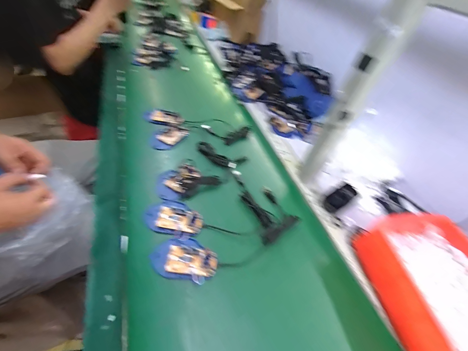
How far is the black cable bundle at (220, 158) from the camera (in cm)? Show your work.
Edges: (197, 144), (245, 162)
True size ≈ 13.2 cm
Size in the image = √((245 - 197)² + (162 - 144)²) = 51 px
Focal length ≈ 220 px
Depth = focal length · true size / size in the image = 220 · 13.2 / 51 = 56.9 cm
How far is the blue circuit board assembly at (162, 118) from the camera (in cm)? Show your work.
Edges: (145, 114), (184, 121)
True size ≈ 11.7 cm
Size in the image = √((184 - 145)² + (121 - 114)²) = 40 px
Depth = focal length · true size / size in the image = 220 · 11.7 / 40 = 64.3 cm
